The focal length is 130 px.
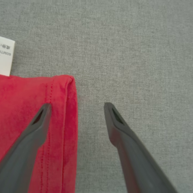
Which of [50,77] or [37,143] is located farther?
[50,77]

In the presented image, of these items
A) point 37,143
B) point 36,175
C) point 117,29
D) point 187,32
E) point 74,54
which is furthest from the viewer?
point 187,32

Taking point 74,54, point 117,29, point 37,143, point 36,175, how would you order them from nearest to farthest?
point 37,143, point 36,175, point 74,54, point 117,29

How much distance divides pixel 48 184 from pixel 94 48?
136 millimetres

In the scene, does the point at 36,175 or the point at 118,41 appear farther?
the point at 118,41

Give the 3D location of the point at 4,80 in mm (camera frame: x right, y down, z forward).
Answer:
(-82, -15, 106)

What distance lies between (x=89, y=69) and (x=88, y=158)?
0.09m

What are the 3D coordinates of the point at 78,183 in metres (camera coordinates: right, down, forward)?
(-0.015, 0.079, 0.118)

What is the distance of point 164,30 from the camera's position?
0.589 ft

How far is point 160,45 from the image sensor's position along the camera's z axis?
0.17 meters

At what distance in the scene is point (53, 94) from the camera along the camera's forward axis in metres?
0.11

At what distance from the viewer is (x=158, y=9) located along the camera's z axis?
0.609ft

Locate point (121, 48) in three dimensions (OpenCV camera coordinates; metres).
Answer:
(0.028, -0.053, 0.154)

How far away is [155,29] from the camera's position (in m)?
0.17

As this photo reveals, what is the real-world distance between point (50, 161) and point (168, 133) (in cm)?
12.5

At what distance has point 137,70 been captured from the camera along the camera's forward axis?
156 millimetres

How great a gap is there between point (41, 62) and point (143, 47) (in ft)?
0.38

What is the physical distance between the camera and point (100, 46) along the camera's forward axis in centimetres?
14.6

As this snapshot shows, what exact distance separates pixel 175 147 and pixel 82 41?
152 millimetres

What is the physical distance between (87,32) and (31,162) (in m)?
0.13

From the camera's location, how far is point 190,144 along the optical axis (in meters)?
0.17

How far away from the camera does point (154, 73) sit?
0.532 feet

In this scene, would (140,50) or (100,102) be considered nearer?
(100,102)
